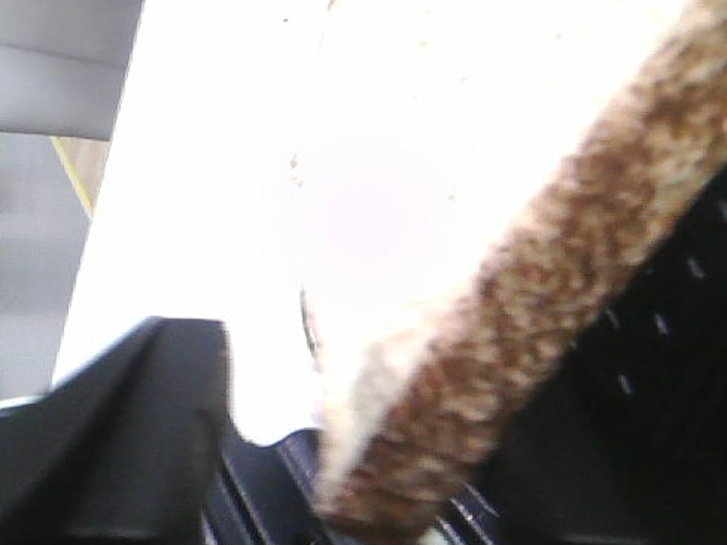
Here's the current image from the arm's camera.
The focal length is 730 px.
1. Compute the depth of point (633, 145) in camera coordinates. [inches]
About 2.8 in from the camera.
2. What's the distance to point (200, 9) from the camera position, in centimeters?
Somewhere near 42.2 cm.
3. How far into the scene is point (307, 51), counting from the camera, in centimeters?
It's 32.6 cm away.
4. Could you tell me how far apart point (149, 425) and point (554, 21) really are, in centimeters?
My estimate is 6.6 cm.
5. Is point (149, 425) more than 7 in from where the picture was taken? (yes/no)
no
